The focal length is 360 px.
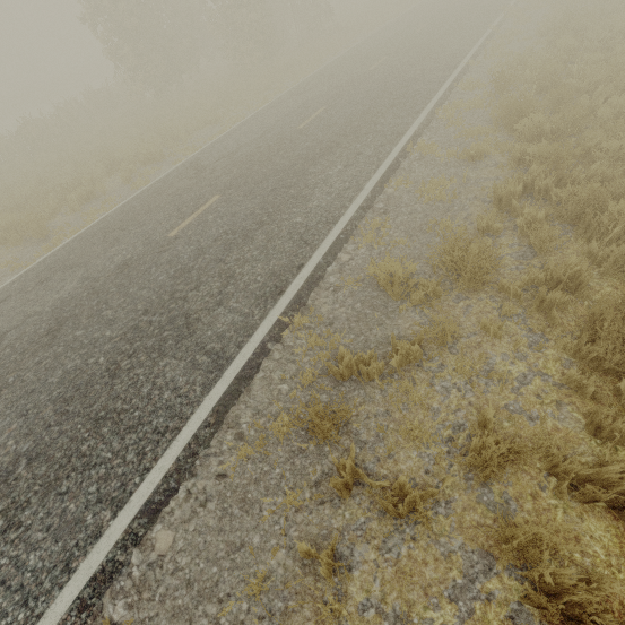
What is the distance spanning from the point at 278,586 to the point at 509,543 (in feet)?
6.31

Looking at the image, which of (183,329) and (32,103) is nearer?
(183,329)

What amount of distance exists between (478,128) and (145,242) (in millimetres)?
7989

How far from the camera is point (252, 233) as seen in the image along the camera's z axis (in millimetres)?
7167

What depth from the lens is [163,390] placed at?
15.5 ft

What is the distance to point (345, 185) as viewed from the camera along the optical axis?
7833 millimetres

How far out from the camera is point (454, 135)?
886 centimetres

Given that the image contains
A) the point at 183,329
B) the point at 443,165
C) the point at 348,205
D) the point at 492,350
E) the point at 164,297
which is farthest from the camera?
the point at 443,165

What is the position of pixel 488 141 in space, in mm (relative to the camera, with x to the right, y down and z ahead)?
(3879, -3736, 8039)

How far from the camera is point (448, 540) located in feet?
9.73

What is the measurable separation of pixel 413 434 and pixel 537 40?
15491 millimetres

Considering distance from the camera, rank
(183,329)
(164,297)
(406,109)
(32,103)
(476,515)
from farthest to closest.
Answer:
1. (32,103)
2. (406,109)
3. (164,297)
4. (183,329)
5. (476,515)

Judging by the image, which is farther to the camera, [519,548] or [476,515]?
[476,515]

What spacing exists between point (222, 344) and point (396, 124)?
7.95 meters

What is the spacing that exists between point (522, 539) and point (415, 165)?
24.5ft

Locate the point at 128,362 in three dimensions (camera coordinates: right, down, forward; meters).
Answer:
(-2.66, 0.73, 5.23)

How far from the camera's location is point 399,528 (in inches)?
120

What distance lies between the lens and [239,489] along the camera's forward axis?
3710mm

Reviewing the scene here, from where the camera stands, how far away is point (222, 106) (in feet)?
58.2

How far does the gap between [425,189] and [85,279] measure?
701cm

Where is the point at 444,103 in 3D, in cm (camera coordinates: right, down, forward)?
(380, -598, 1054)

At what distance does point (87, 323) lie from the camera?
20.2 feet

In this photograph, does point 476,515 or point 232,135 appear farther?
point 232,135
